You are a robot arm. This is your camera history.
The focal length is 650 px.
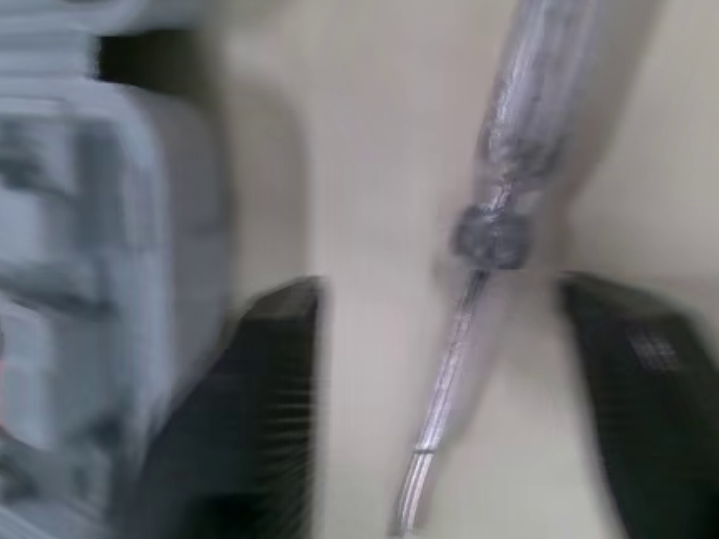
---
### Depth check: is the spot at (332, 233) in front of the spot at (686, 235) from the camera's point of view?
no

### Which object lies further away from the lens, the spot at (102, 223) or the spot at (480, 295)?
spot at (102, 223)

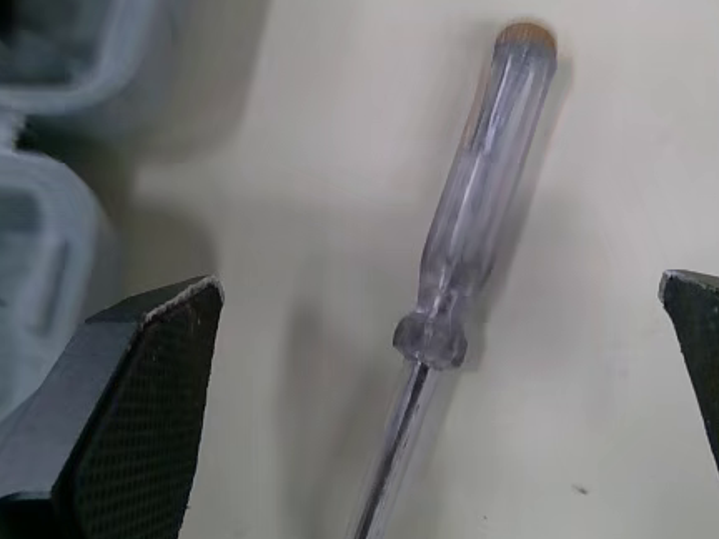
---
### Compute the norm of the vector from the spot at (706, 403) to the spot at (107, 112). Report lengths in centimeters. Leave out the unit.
11

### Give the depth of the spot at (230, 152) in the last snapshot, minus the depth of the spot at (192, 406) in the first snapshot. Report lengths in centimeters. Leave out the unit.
6

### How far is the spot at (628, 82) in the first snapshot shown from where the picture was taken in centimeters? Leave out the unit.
9

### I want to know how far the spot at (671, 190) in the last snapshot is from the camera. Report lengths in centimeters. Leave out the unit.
12

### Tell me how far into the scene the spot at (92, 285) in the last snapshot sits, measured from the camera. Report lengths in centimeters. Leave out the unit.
11

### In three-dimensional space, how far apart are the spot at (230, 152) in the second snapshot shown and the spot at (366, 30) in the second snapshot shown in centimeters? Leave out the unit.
4

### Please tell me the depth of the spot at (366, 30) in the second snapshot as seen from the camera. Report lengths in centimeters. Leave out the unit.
13

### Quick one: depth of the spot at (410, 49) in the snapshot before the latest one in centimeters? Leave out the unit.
10

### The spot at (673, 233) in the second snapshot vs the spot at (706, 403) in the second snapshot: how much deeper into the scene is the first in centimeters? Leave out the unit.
3

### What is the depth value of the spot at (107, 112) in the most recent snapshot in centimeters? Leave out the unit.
12

